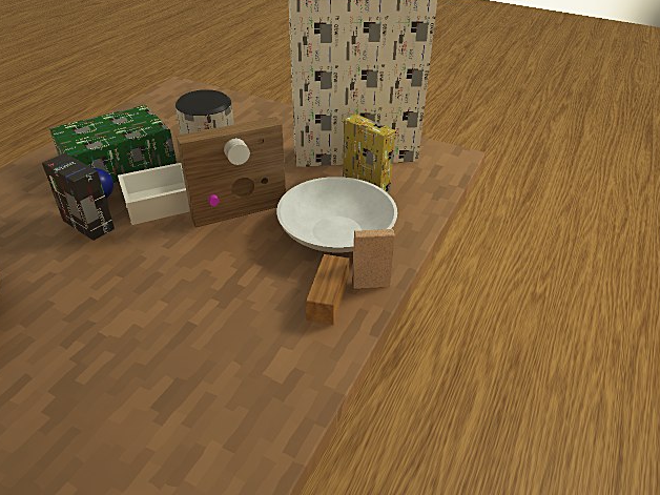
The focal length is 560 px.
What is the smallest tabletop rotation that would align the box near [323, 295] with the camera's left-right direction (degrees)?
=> 76°
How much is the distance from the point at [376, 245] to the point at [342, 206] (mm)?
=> 158 mm
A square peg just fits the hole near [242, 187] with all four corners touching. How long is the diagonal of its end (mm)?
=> 30 mm
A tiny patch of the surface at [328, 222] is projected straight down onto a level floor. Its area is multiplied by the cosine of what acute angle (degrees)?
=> 1°
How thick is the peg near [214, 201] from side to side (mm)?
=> 11 mm
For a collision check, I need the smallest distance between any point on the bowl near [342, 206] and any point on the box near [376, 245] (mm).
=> 19 mm
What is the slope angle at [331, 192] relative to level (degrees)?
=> 42°
